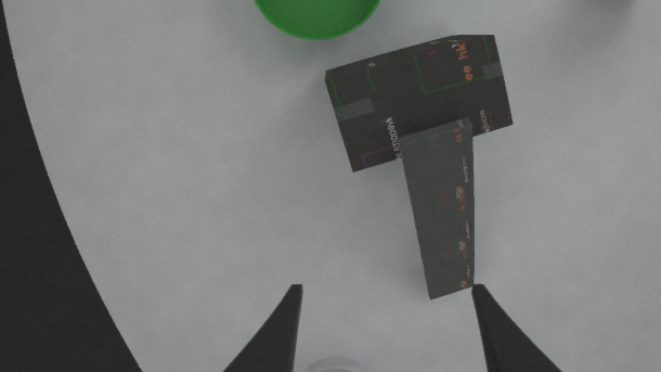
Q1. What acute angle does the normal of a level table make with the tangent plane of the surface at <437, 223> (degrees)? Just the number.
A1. 61

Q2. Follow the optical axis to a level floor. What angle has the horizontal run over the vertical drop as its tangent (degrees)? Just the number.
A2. 19

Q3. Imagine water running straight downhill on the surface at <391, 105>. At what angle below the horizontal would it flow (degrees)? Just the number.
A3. 0

